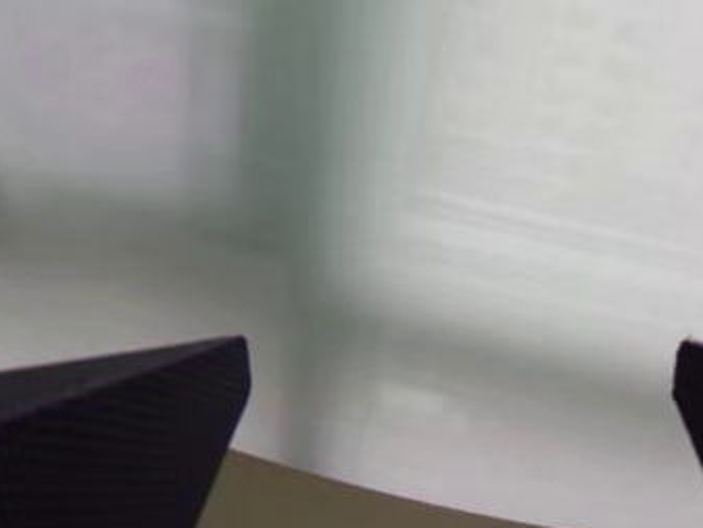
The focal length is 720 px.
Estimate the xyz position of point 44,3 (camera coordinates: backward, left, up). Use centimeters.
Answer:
(-45.5, 22.4, 17.5)

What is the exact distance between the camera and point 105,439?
7.4 centimetres

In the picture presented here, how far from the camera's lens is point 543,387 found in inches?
23.19

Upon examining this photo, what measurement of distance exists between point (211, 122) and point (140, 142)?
64 mm

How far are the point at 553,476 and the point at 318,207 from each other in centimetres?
35.9

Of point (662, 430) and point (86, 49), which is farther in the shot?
point (662, 430)

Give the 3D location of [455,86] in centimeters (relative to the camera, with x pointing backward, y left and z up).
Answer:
(-43.8, -6.5, 11.1)

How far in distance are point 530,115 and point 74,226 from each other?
38.1 centimetres

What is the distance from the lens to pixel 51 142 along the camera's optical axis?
1.735 ft

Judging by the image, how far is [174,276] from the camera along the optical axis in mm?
587

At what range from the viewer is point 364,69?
1.454ft

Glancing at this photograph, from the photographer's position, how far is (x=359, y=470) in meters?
0.706

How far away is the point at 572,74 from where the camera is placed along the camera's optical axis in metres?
0.416

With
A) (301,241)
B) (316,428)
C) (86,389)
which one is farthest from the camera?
(316,428)

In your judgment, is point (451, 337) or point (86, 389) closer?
point (86, 389)

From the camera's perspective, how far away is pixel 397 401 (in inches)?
24.92

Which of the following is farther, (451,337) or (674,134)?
(451,337)

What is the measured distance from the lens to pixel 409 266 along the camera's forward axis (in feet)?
1.758

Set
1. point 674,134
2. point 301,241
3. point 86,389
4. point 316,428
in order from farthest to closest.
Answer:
point 316,428 → point 301,241 → point 674,134 → point 86,389

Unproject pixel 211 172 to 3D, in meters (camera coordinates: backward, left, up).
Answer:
(-0.515, 0.102, 0.065)

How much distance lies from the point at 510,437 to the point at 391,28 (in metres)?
0.390

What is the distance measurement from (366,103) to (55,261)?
0.332m

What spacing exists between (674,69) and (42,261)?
21.21 inches
